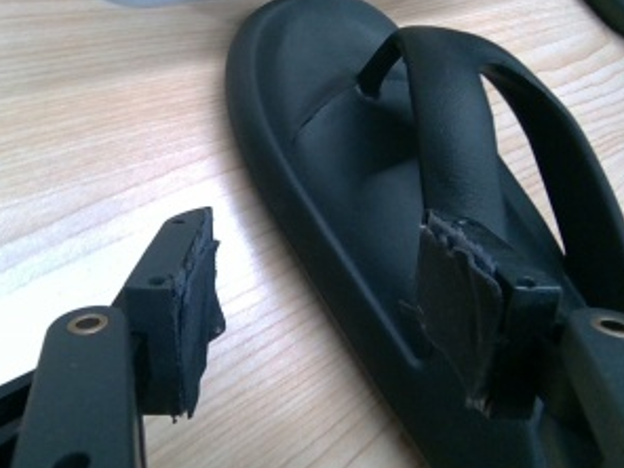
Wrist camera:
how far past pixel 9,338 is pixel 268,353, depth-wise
I'd say 3.1 centimeters.
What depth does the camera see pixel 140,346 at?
7.2 centimeters or so.
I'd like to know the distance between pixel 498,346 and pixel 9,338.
~12.8 centimeters
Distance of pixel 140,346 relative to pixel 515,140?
Straight line: 24.8 centimeters.
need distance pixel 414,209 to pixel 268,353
It comes to 8.1 centimeters.
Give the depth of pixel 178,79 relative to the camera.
It's about 18.7 centimeters away.
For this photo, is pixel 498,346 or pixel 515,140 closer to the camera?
That's pixel 498,346.
